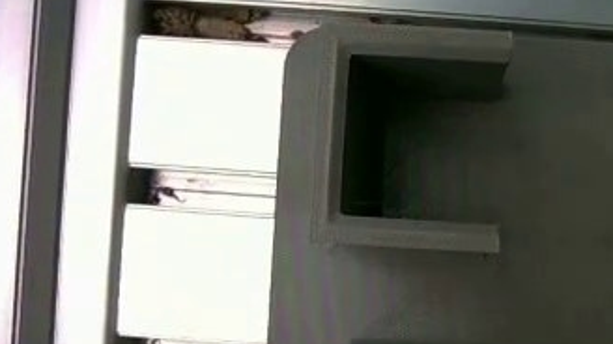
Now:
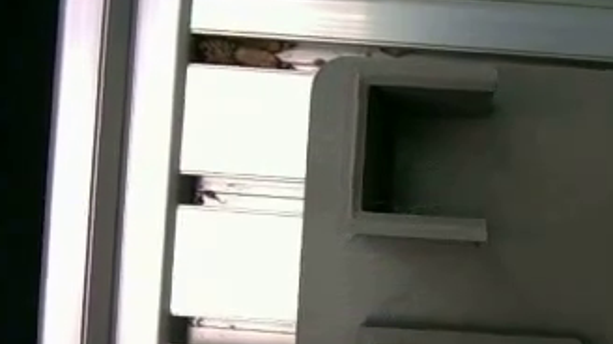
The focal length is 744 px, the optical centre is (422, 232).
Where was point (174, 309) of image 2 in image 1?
[122, 329]
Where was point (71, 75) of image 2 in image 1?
out of view
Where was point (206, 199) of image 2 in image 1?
[162, 197]
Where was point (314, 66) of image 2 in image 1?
[290, 38]
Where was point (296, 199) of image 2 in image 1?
[267, 197]
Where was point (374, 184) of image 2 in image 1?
[359, 181]
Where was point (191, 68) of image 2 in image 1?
[142, 40]
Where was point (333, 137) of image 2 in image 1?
[311, 123]
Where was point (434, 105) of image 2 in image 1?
[433, 82]
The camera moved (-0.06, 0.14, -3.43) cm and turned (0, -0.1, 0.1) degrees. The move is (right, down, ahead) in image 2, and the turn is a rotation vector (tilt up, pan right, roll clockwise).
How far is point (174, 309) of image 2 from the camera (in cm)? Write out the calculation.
Same point in image 1: (122, 329)
Lens distortion: small
Corrected for the turn = (122, 329) rotated by (0, 0.1, -0.1) degrees = (124, 329)
Shift in x = 124 - 174 = -50 px
Pixels from centre = 124 - 422 = -298 px
Depth = (focal length * move right - pixels from centre * move ahead) / shift = (744 * (-0.06) - (-298) * (-3.43)) / (-50) = (-44.64 - 1022.14) / (-50) = -1066.78 / (-50) = 21.3 cm
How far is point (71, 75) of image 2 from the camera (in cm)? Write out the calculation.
Same point in image 1: out of view, so can't triangulate
Depth ~ 20.7 cm
